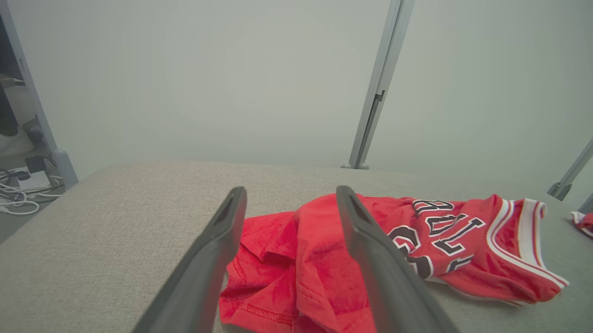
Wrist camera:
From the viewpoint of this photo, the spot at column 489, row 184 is 54 centimeters away.
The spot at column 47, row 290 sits 21 centimeters from the camera.
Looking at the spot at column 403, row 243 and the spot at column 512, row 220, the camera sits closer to the spot at column 403, row 243.
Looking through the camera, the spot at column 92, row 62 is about 59 centimeters away.
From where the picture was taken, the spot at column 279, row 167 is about 49 centimeters away.
